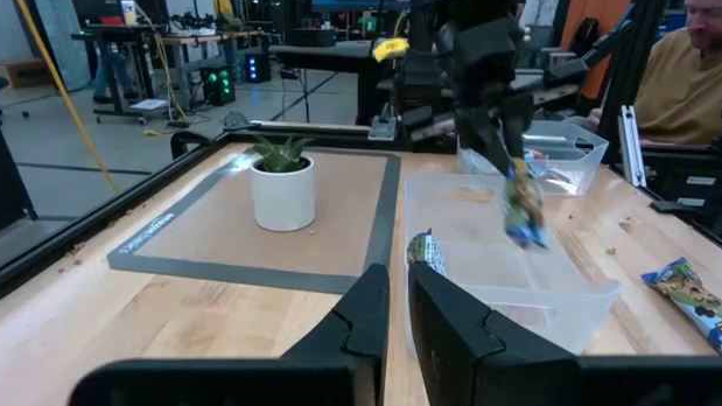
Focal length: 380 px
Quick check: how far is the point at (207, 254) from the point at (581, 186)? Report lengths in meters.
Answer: About 0.524 m.
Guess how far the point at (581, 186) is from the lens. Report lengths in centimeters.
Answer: I'd say 56.0 cm.
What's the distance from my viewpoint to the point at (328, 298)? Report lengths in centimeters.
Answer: 34.5 cm.
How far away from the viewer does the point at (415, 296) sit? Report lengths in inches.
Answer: I'd estimate 3.7 in.
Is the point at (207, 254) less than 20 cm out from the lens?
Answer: no
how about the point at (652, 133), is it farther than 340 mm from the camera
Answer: yes
